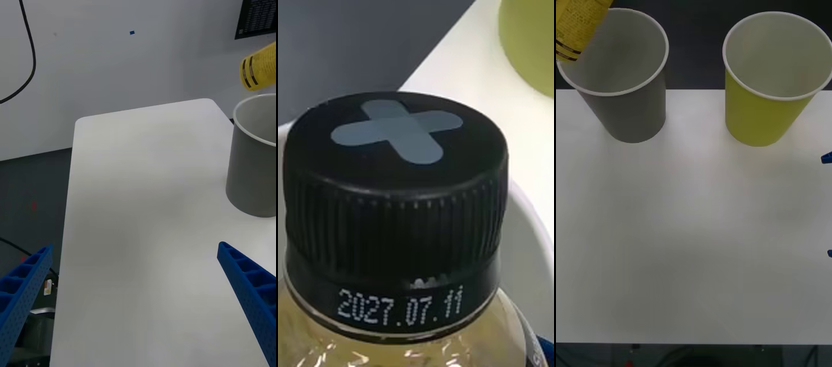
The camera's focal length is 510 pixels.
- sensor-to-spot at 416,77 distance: 0.48 m
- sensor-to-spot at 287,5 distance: 0.96 m
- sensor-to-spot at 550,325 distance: 0.26 m
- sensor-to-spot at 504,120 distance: 0.49 m
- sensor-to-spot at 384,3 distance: 0.95 m
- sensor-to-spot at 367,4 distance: 0.95 m
